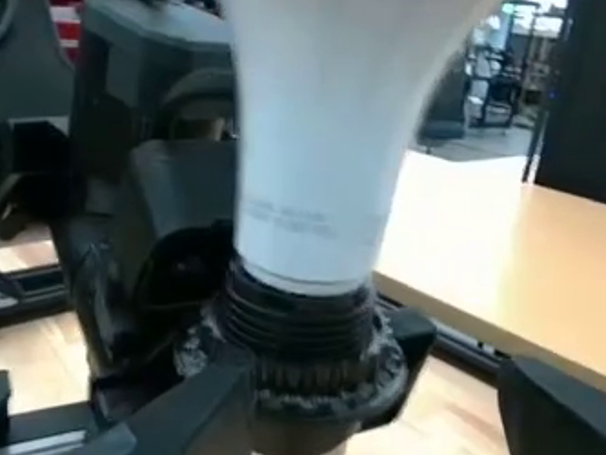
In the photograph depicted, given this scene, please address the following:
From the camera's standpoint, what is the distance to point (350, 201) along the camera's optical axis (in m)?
0.122

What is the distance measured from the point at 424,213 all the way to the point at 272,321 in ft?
2.842

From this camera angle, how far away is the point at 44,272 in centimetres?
59.0

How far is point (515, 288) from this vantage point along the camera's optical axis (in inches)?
27.19

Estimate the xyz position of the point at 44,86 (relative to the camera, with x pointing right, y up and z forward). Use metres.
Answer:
(-0.097, 0.053, 0.227)

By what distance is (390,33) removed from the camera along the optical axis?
105 mm

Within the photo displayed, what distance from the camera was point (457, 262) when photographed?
2.473 ft

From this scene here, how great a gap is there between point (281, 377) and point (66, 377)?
1.294 ft

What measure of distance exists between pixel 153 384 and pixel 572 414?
5.27 inches

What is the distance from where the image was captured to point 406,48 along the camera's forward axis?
10.7cm

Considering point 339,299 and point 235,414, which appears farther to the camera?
point 339,299

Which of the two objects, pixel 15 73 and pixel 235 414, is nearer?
pixel 235 414

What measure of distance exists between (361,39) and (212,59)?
3.43 inches

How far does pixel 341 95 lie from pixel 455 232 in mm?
808

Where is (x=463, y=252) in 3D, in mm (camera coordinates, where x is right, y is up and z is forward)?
(223, -35, 804)

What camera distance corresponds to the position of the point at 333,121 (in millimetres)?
114

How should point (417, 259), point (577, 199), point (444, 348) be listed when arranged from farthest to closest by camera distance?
point (577, 199) > point (417, 259) > point (444, 348)

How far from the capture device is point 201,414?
0.244ft

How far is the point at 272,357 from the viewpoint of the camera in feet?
0.423

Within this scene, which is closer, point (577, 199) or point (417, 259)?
point (417, 259)

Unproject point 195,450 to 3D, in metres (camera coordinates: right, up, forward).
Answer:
(-0.013, -0.026, 0.068)

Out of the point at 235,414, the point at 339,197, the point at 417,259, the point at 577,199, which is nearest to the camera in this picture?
the point at 235,414

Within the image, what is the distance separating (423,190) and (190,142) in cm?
98.2
